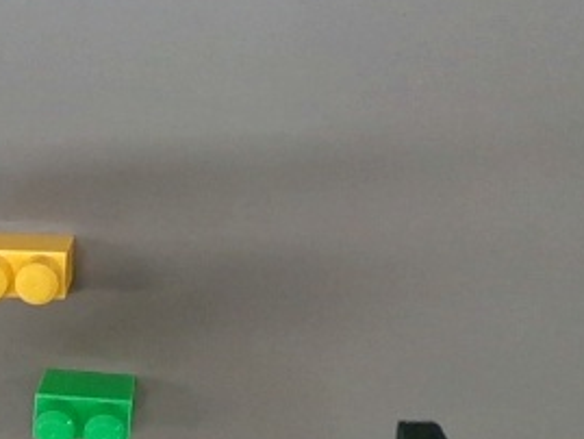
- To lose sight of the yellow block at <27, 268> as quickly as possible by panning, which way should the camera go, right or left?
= right
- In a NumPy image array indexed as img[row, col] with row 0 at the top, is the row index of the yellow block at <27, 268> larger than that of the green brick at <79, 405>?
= no
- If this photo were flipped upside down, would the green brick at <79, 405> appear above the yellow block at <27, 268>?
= yes
